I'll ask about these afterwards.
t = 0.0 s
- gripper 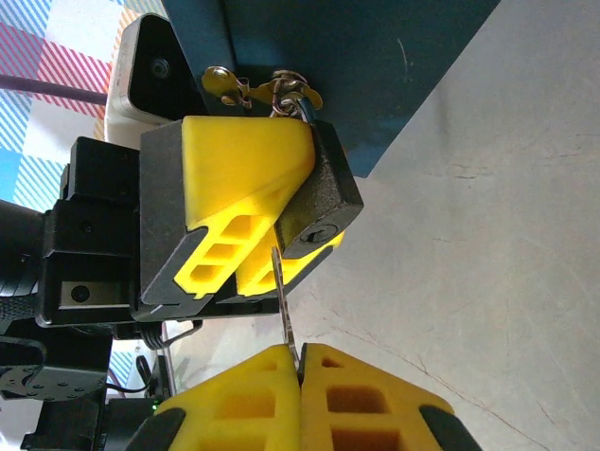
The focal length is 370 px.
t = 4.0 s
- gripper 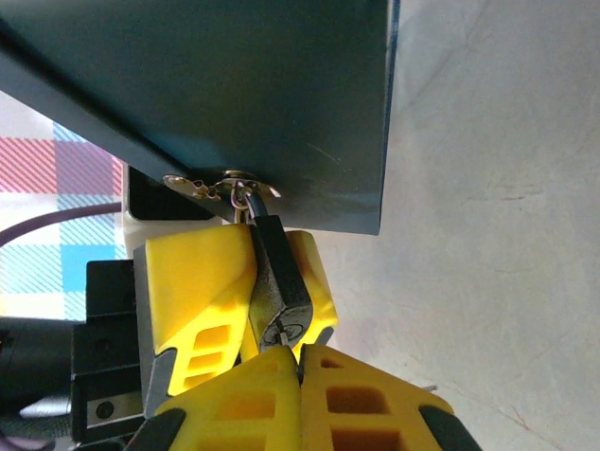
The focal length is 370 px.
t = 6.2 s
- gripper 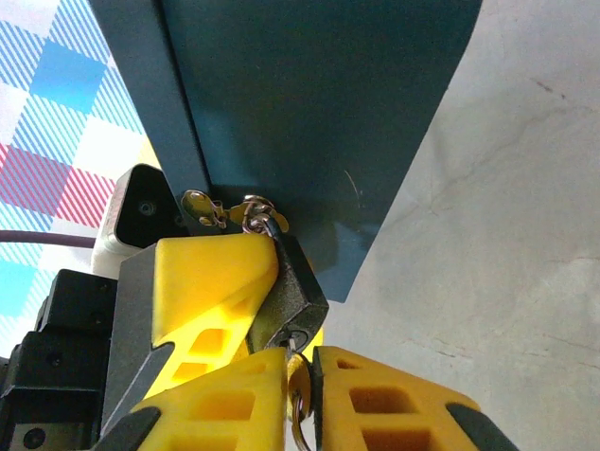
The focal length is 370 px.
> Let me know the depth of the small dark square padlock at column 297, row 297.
I'd say 9.5 centimetres.
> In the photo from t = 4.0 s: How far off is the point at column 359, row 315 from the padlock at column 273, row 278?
approx 18.5 centimetres
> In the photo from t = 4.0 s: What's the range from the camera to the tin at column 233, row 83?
It's roughly 6.5 centimetres from the lens.
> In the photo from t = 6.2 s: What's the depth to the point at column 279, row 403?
Somewhere near 6.6 centimetres.
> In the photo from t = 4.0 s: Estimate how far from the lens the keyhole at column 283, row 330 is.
It's roughly 9.5 centimetres from the lens.
